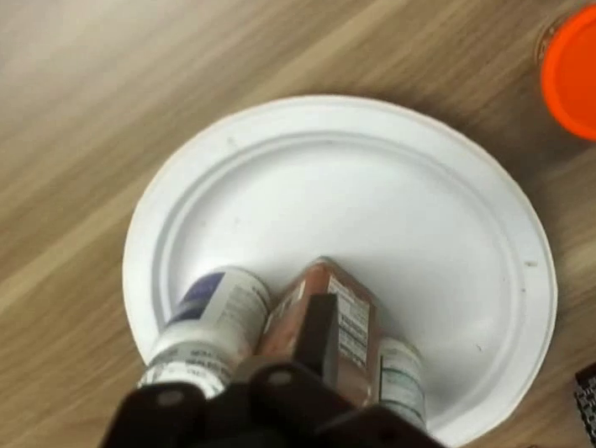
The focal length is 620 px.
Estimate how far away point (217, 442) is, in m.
0.109
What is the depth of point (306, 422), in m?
0.099
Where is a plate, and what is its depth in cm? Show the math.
Location: (339, 178)
Edge pixels: (142, 196), (554, 314)
Size in pixels = √((554 − 142)² + (314 − 196)²) = 429 px
Real size ≈ 20.8 cm
Distance = focal length × real size / size in pixels = 620 × 20.8 / 429 = 30.1 cm
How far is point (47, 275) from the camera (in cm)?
33.1
